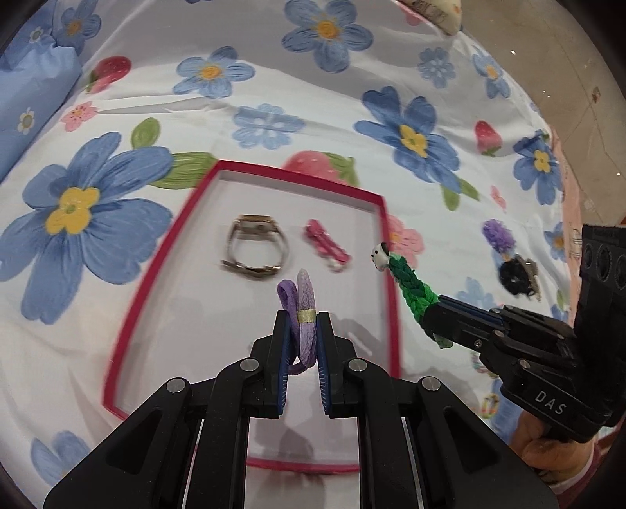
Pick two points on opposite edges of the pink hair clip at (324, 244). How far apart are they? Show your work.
Physical size ≈ 5.9 cm
Endpoints: (306, 225), (345, 267)
Apparent size = sqrt((345 - 306)^2 + (267 - 225)^2) = 57 px
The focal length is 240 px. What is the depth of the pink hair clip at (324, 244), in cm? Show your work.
Depth = focal length * physical size / apparent size = 240 * 5.9 / 57 = 24.8 cm
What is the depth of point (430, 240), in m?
0.30
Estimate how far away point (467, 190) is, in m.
0.43
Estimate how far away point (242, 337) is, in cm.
18.3
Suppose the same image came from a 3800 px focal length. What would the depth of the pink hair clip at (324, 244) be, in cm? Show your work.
Depth = focal length * physical size / apparent size = 3800 * 5.9 / 57 = 393.3 cm
